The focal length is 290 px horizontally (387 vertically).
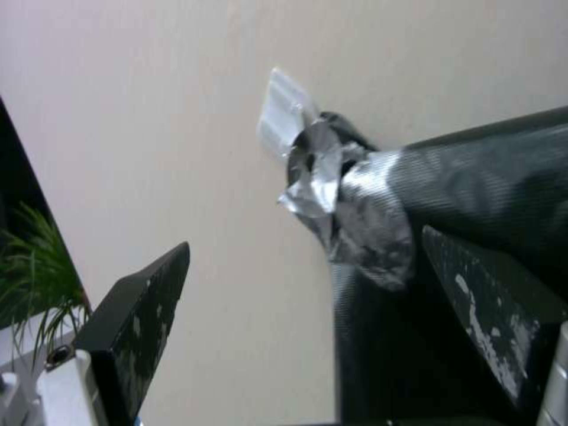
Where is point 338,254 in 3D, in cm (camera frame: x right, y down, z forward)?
(3.0, 1.6, 16.1)

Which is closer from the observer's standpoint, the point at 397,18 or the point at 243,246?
the point at 397,18

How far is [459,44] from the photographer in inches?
5.50

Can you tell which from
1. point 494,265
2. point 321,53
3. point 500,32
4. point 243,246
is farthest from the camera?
point 243,246

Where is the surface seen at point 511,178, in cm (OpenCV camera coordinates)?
(7.9, -0.9, 9.9)

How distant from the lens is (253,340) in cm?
27.8

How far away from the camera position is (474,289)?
0.297 feet

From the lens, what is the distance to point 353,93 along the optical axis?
17.7 centimetres

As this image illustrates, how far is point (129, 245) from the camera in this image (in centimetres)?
46.7

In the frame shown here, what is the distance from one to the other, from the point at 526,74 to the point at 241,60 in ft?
0.608

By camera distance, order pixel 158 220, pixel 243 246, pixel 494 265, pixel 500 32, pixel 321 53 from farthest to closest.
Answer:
pixel 158 220 > pixel 243 246 > pixel 321 53 > pixel 500 32 > pixel 494 265

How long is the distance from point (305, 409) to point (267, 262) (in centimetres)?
10.2

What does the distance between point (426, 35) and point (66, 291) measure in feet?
4.873

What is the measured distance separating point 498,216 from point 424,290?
3.8 cm

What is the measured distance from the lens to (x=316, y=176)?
0.162 metres

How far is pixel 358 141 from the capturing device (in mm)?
157

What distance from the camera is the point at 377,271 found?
142mm

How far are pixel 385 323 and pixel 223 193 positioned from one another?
17.9 cm

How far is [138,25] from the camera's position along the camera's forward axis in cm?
33.3

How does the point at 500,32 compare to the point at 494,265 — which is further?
the point at 500,32

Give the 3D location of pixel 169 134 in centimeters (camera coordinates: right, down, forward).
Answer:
(-13.1, -6.9, 32.8)

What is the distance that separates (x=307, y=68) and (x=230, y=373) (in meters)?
0.247

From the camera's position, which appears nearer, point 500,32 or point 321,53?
point 500,32
